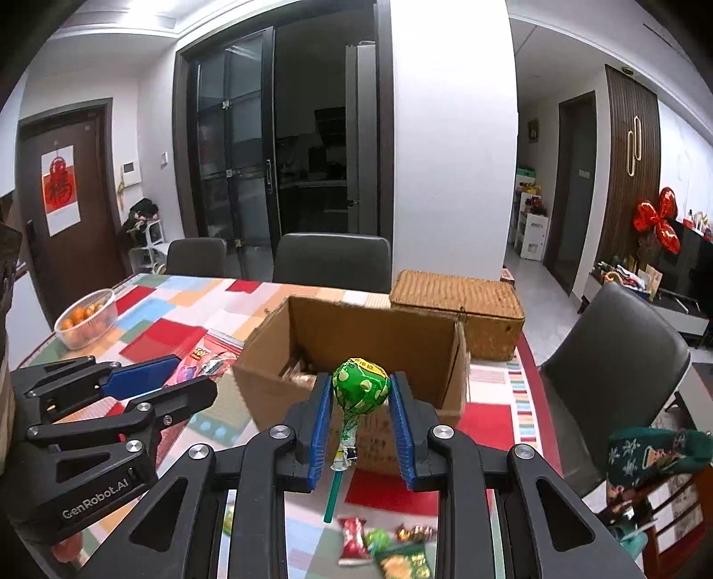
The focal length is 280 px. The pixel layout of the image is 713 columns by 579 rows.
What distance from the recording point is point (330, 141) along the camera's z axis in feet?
9.23

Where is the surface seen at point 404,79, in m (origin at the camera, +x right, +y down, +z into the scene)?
(0.210, -1.088, 0.963)

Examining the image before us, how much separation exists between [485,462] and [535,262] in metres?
3.71

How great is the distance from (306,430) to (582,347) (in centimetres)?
79.0

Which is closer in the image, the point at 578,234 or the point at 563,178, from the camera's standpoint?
the point at 578,234

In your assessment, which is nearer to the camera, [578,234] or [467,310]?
[467,310]

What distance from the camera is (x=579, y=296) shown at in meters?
1.99

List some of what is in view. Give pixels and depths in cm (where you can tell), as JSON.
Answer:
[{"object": "green lollipop", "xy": [361, 386], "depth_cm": 10.3}, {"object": "packet", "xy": [208, 356]}, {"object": "wicker basket", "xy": [458, 307], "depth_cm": 46.0}]

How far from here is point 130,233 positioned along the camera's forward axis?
5.191 feet

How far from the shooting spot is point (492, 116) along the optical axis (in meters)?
0.95

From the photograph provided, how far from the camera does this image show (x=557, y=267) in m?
2.66

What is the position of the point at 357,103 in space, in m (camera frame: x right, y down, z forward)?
(-0.021, -1.176, 1.266)

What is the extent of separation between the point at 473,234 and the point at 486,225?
0.08m

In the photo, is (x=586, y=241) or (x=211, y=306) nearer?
(x=211, y=306)

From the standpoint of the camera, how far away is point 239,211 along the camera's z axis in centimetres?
169.2

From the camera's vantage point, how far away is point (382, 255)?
0.79 meters

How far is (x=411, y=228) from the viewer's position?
135.6cm

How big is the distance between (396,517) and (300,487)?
0.27 m
